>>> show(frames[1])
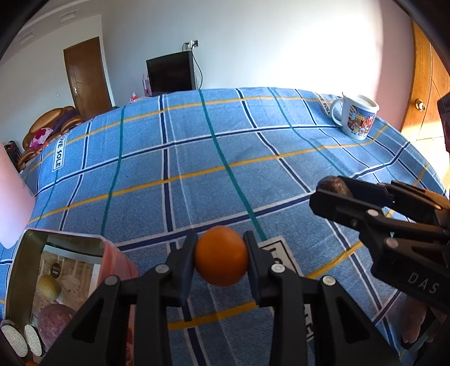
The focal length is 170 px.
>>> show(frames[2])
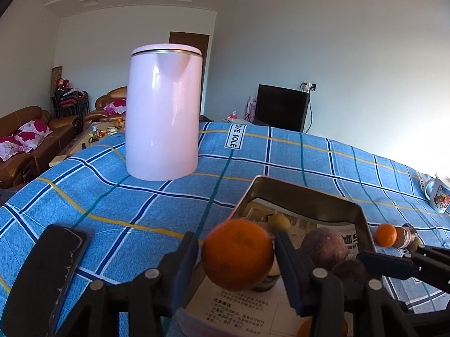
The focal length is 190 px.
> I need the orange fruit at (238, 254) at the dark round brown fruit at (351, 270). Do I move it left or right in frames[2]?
right
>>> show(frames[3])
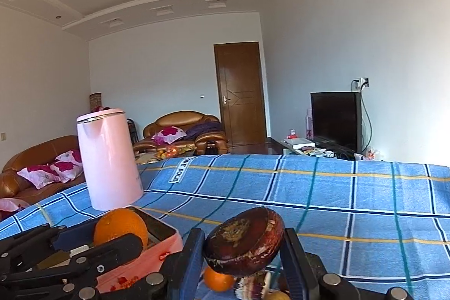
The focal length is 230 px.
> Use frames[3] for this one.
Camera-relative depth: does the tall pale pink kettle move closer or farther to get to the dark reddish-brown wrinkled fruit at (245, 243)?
closer
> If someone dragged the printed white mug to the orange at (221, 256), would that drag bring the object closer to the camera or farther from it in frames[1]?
closer
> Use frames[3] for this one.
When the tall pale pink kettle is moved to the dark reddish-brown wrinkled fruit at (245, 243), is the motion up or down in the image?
down
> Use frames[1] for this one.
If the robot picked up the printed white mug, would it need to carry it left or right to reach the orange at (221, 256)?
left
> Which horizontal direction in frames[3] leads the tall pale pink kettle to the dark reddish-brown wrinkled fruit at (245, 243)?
right
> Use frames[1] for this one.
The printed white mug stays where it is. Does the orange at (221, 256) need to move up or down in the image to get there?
up
